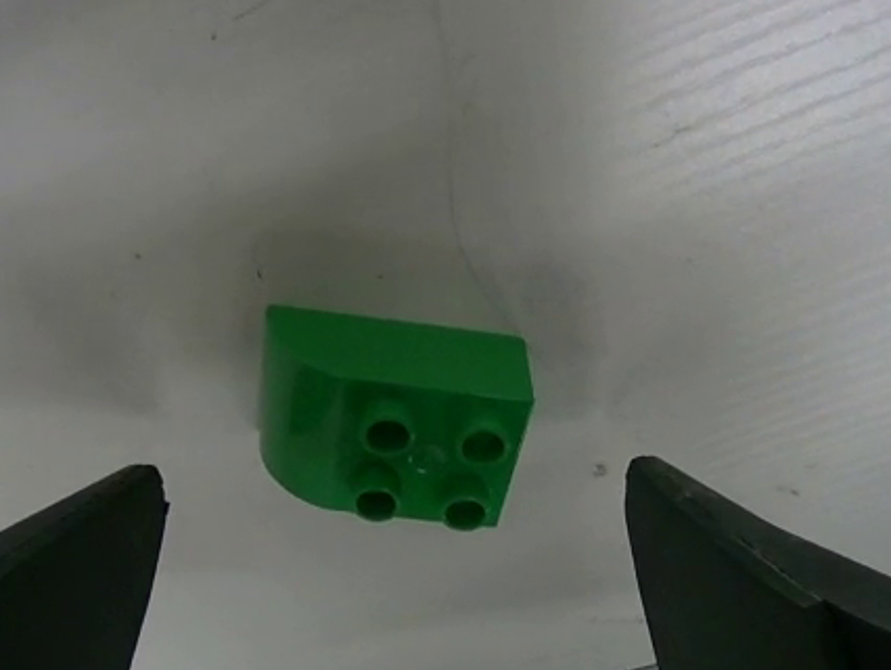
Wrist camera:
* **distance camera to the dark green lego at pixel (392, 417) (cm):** 14
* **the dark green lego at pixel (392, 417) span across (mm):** 48
